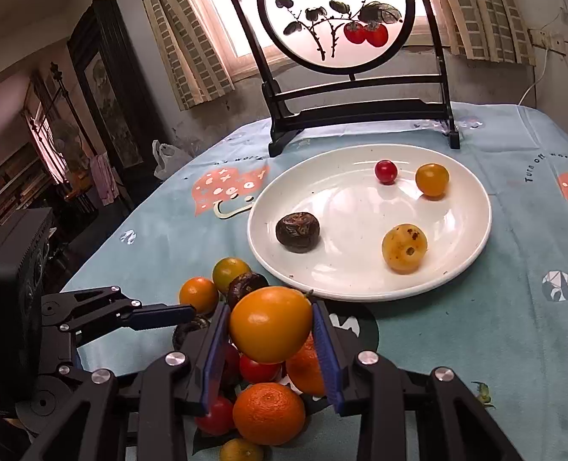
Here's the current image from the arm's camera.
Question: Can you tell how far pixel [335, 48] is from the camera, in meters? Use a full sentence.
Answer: The camera is separated from pixel [335, 48] by 0.385 meters.

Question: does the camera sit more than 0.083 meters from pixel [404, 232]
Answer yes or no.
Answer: yes

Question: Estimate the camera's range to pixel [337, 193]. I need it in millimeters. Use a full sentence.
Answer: The camera is separated from pixel [337, 193] by 322 millimeters.

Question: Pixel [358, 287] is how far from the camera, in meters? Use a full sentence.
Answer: Pixel [358, 287] sits 0.200 meters from the camera.

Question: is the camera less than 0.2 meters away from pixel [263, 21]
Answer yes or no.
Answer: no

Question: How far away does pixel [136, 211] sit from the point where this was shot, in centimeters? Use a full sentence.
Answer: Looking through the camera, pixel [136, 211] is about 48.6 centimeters away.

